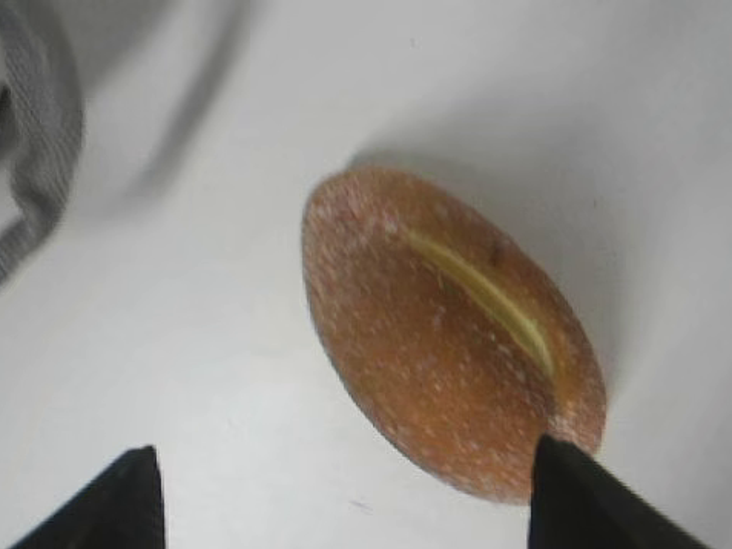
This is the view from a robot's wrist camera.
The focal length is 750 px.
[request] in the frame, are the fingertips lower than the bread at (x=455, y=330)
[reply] yes
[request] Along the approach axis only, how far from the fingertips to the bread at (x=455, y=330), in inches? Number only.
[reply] 3.0
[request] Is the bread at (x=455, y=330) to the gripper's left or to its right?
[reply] right
